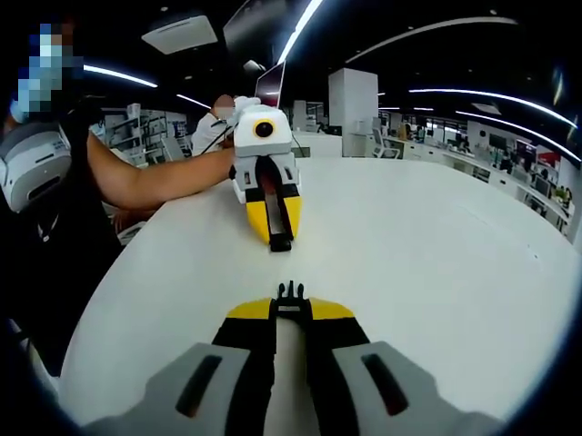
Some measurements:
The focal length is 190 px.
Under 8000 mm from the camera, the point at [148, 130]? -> yes
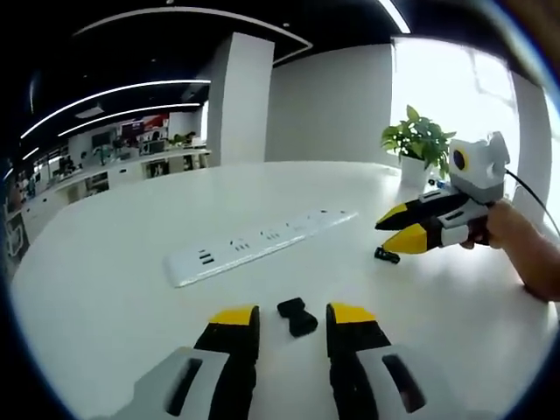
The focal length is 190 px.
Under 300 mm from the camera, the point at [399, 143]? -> no
